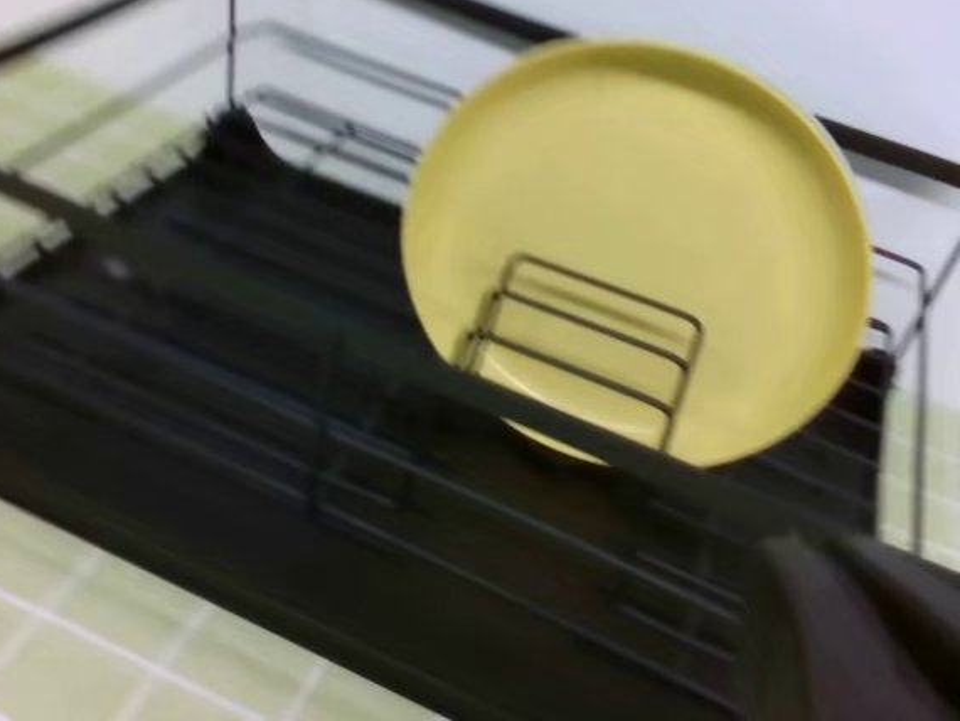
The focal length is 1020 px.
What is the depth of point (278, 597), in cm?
38.3
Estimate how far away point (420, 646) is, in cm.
37.8
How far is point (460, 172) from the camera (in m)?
0.440
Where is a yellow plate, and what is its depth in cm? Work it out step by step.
Position in the image: (644, 165)
Endpoints: (429, 147), (863, 328)
Apparent size = √((863 − 429)² + (328 − 147)²) = 470 px
Actual size ≈ 18.7 cm
Depth = focal length × actual size ÷ apparent size = 1020 × 18.7 ÷ 470 = 40.6 cm
